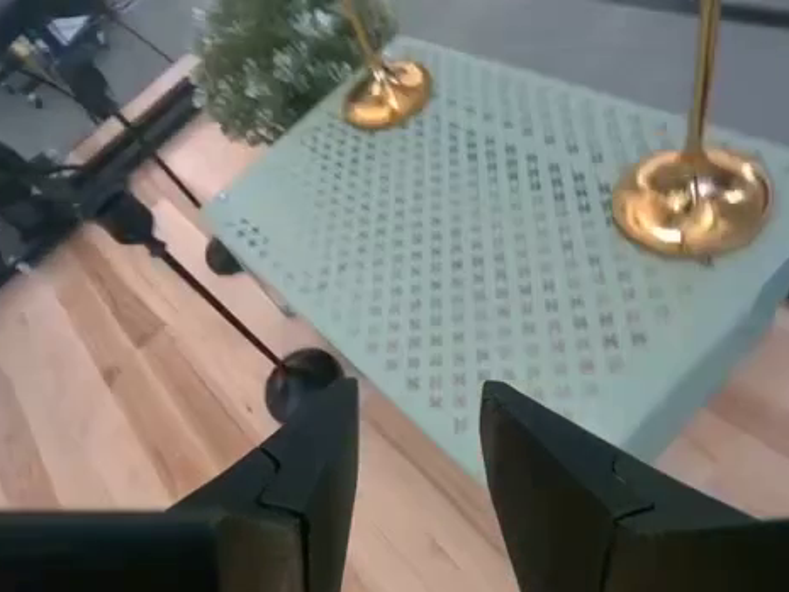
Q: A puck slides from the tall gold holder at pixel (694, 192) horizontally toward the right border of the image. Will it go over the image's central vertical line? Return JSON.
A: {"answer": "no"}
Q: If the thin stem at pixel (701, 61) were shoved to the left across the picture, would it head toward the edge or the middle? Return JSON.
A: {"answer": "the middle"}
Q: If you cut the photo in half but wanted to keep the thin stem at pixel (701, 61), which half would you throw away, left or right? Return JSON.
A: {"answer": "left"}
